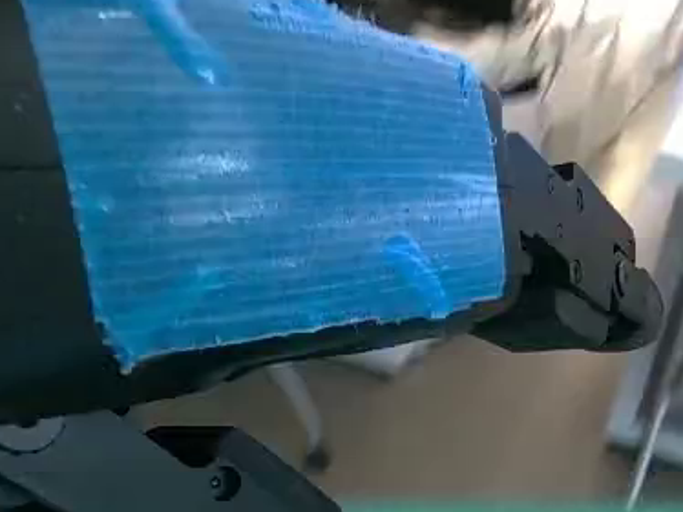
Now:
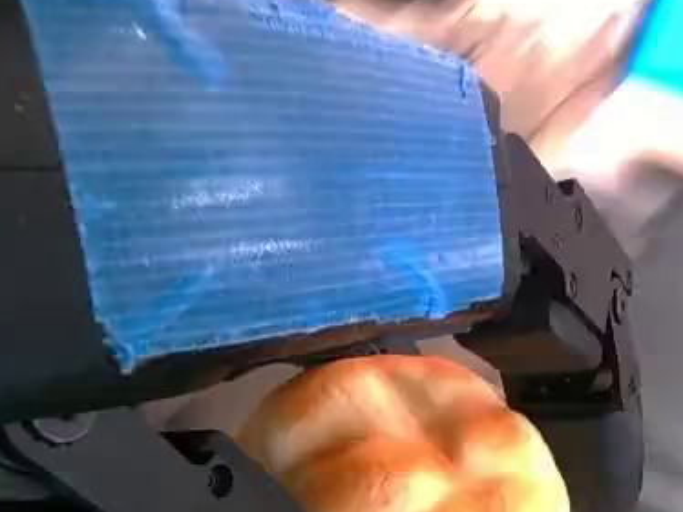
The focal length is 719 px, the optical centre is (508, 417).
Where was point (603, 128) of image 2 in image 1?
out of view
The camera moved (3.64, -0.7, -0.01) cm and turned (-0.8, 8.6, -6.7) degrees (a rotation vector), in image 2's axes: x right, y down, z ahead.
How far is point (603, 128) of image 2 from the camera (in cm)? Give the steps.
Match in image 1: out of view, so can't triangulate
Depth ≈ 114.6 cm
